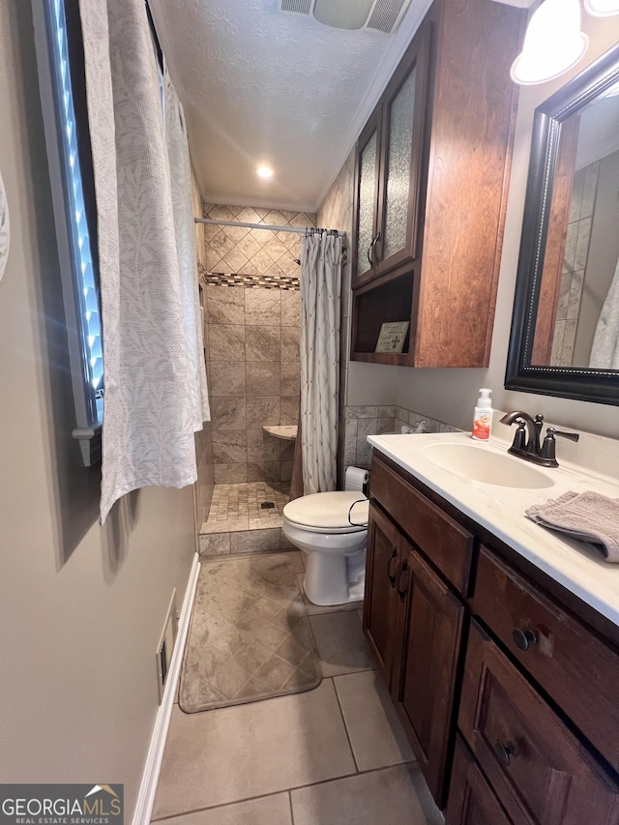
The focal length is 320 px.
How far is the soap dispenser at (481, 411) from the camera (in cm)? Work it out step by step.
Edges: (486, 388), (480, 440)
Real size ≈ 18.2 cm
Apparent size = √((486 - 480)² + (440 - 388)²) = 52 px
Distance = focal length · real size / apparent size = 320 · 18.2 / 52 = 112.0 cm
